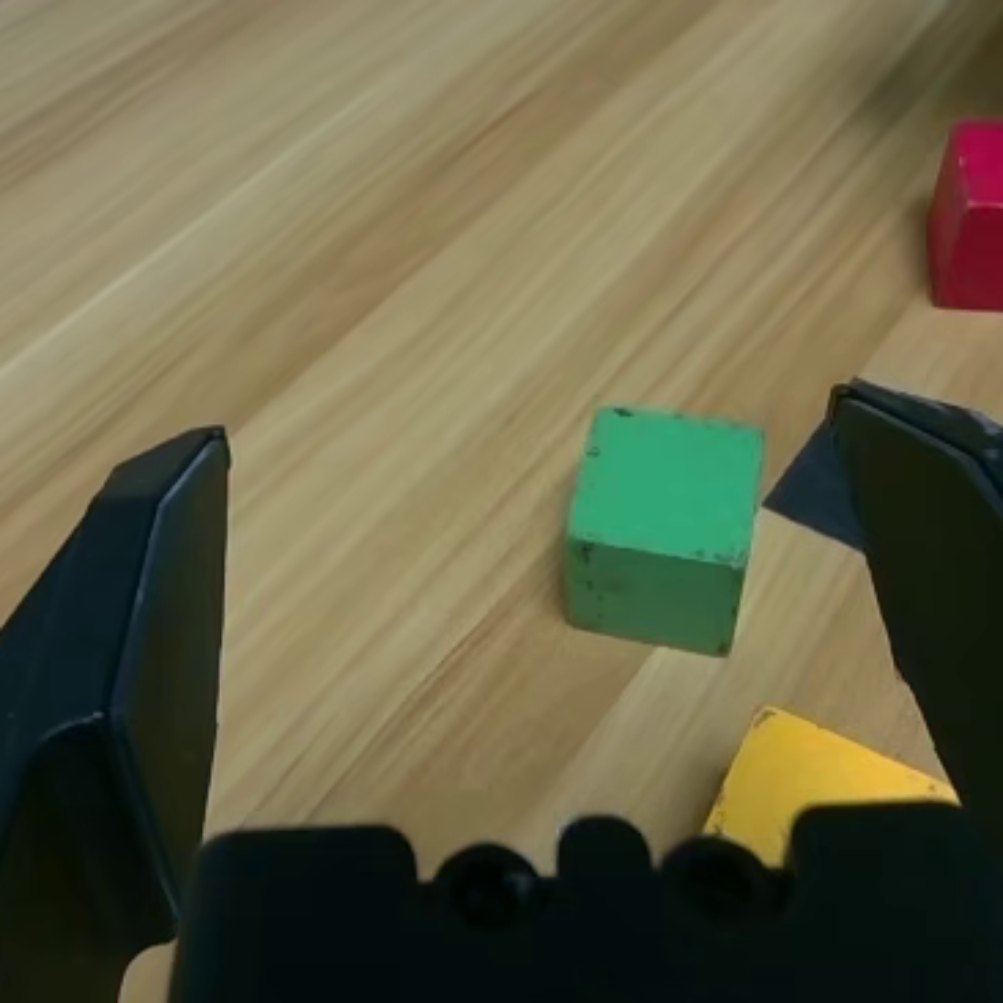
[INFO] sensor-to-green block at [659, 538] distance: 232 mm
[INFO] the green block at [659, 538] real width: 38 mm
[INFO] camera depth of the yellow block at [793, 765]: 198 mm
